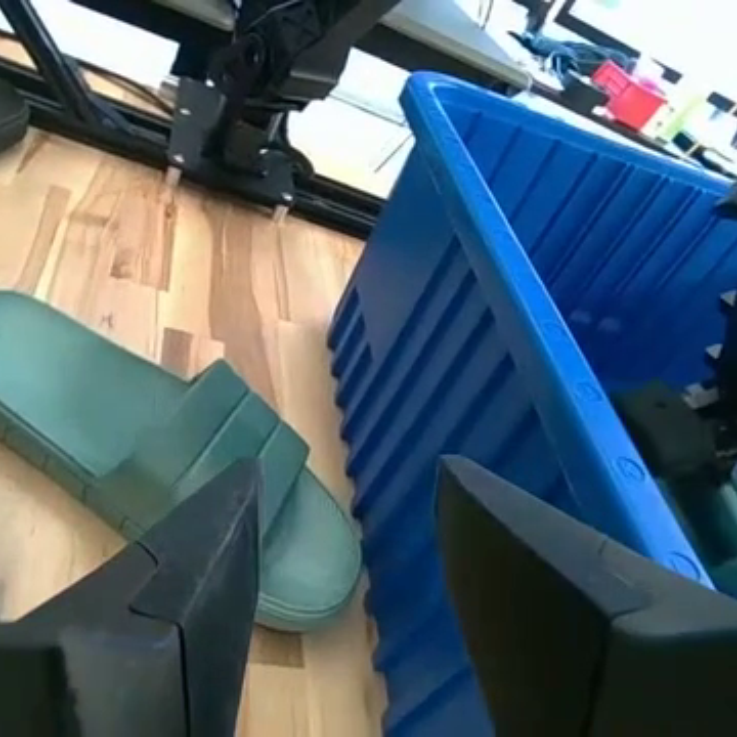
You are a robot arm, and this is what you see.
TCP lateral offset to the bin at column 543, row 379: 2.8in to the right
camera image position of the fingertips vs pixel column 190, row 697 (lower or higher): higher
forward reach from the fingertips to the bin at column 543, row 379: 4.4in
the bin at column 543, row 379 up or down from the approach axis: down
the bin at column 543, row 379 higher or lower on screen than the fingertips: higher
